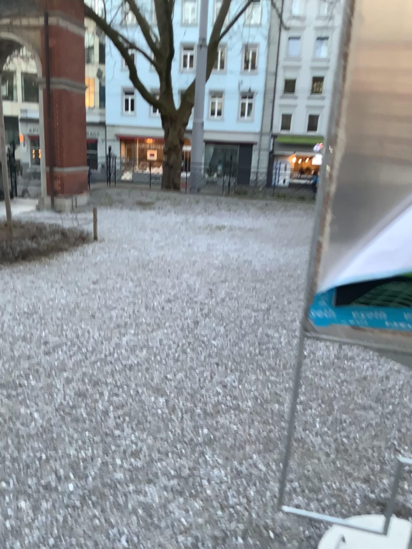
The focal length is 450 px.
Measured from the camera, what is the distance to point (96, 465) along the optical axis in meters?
2.21

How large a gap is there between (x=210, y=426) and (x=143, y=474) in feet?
1.75

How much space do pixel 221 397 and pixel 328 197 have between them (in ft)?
6.16

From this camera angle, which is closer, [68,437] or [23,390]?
[68,437]

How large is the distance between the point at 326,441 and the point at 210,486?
765 millimetres

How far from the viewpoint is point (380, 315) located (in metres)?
1.40

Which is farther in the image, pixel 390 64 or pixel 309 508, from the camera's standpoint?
pixel 309 508

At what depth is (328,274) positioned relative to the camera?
1.37m

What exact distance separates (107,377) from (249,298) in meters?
2.20

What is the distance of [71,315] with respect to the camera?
13.9 feet

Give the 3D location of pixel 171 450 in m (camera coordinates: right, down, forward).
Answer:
(-0.18, 0.95, 2.36)

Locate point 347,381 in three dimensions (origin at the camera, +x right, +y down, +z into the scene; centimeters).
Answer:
(101, 80, 318)

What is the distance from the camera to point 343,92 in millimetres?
1301

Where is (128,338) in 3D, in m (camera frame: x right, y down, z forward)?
(-0.63, 0.58, 3.74)

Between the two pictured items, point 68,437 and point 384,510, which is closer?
point 384,510

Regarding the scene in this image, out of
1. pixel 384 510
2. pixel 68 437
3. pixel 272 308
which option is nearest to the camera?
pixel 384 510

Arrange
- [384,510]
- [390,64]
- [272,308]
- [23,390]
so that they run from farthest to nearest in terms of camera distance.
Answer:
[272,308] > [23,390] > [384,510] > [390,64]

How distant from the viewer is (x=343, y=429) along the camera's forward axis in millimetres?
2641

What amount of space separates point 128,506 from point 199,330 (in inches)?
82.7

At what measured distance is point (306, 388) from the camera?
10.1 ft

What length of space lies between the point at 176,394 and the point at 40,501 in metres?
1.10

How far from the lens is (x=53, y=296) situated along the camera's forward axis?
475 cm

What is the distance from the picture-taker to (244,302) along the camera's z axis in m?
4.78
